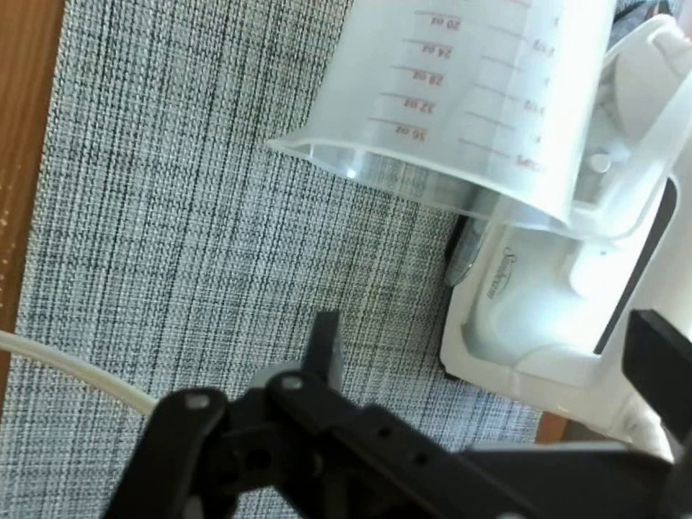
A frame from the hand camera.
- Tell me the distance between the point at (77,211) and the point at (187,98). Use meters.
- That's roughly 0.073 meters.
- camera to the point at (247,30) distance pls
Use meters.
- Its depth is about 0.256 meters.
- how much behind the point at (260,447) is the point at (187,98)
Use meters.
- Approximately 0.141 meters.
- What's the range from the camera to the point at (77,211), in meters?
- 0.255 meters from the camera.
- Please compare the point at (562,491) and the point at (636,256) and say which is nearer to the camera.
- The point at (562,491), it seems.
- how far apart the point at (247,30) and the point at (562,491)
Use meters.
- I'd say 0.240 meters.
